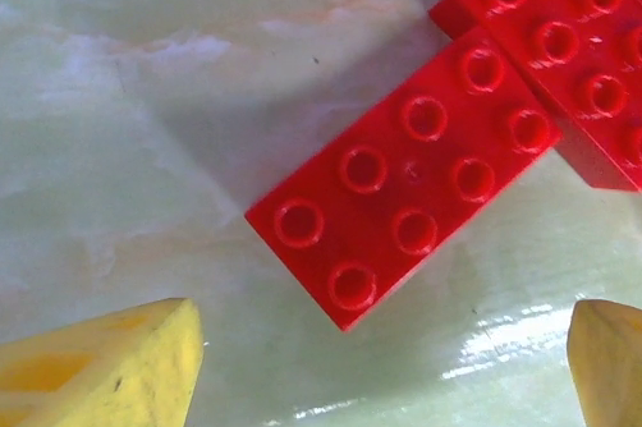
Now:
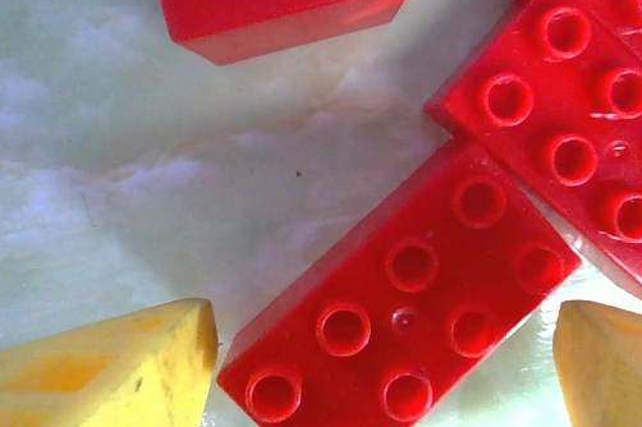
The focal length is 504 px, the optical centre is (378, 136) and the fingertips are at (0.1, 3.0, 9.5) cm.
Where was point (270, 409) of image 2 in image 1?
[296, 235]
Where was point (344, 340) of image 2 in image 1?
[363, 180]
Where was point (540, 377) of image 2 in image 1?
[519, 261]
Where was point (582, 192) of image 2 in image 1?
[564, 74]
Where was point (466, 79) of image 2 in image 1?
out of view
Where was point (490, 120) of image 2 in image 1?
[494, 2]
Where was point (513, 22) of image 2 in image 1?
out of view
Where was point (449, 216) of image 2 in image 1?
[457, 80]
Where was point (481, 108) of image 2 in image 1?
out of view
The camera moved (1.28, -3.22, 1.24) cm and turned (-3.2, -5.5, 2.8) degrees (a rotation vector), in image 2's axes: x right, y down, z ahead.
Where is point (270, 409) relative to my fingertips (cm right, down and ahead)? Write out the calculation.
Same point in image 1: (296, 235)
Lens distortion: small
Without the rotation = (296, 235) rotated by (3.2, 5.5, -2.8) degrees = (350, 208)
Disparity in y = 208 - 409 = -201 px
Pixels from centre = 208 - 136 = 72 px
Depth = (focal length * move down - pixels from centre * move ahead) / disparity = (504 * (-3.22) - 72 * 1.24) / (-201) = (-1622.88 - 89.28) / (-201) = -1712.16 / (-201) = 8.5 cm
Right of the camera = (x - centre x) * depth / focal length = (270 - 378) * 8.5 / 504 = -1.8 cm
Down from the camera = (y - centre y) * depth / focal length = (409 - 136) * 8.5 / 504 = 4.6 cm
From the fingertips = (right, down, depth) - fingertips = (-1.8, 4.6, 8.5) - (0.1, 3.0, 9.5) = (-1.9, 1.6, -1.0) cm
Between the fingers? yes
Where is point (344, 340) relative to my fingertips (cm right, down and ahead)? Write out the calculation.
Same point in image 1: (363, 180)
Lens distortion: small
Without the rotation = (363, 180) rotated by (3.2, 5.5, -2.8) degrees = (413, 151)
Disparity in y = 151 - 340 = -189 px
Pixels from centre = 151 - 136 = 15 px
Depth = (focal length * move down - pixels from centre * move ahead) / disparity = (504 * (-3.22) - 15 * 1.24) / (-189) = (-1622.88 - 18.6) / (-189) = -1641.48 / (-189) = 8.7 cm
Right of the camera = (x - centre x) * depth / focal length = (344 - 378) * 8.7 / 504 = -0.6 cm
Down from the camera = (y - centre y) * depth / focal length = (340 - 136) * 8.7 / 504 = 3.5 cm
From the fingertips = (right, down, depth) - fingertips = (-0.6, 3.5, 8.7) - (0.1, 3.0, 9.5) = (-0.7, 0.5, -0.8) cm
Between the fingers? yes
